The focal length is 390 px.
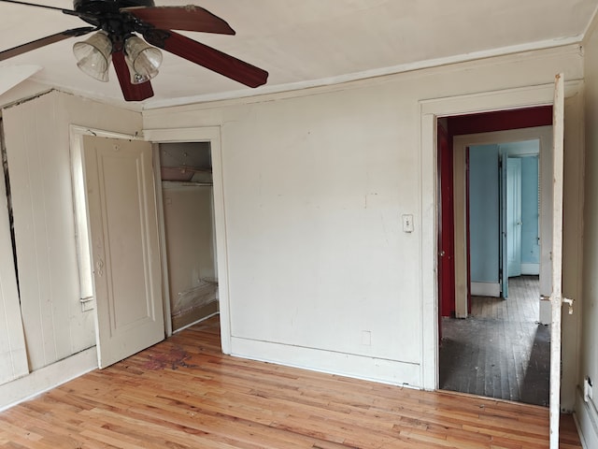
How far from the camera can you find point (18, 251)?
286 centimetres

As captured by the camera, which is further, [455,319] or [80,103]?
[455,319]

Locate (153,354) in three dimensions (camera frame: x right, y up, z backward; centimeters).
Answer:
(-138, -123, -368)

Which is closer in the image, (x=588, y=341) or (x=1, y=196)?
(x=588, y=341)

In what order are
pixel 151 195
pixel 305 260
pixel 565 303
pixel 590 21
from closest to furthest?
pixel 590 21 < pixel 565 303 < pixel 305 260 < pixel 151 195

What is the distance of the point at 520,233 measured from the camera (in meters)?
6.86

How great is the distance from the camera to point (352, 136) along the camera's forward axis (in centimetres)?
299

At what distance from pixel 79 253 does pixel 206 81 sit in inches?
70.5

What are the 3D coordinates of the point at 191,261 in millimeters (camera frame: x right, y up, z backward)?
(-1264, -432, -4551)

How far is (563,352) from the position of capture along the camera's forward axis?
2.52m

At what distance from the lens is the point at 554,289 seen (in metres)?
2.00

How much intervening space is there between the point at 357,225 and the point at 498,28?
1549mm

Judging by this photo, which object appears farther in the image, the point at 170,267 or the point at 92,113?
the point at 170,267

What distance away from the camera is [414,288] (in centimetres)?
288

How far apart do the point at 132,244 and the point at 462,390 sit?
306cm

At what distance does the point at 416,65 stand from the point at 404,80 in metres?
0.13

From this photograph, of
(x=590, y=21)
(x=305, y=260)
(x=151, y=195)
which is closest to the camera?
(x=590, y=21)

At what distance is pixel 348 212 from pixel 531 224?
535 cm

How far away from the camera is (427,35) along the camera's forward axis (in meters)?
2.26

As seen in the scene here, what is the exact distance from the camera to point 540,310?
4.29 m

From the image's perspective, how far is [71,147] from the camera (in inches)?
127

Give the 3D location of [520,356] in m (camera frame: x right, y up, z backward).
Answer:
(1.94, -1.16, -3.40)

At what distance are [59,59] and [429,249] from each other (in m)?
2.83
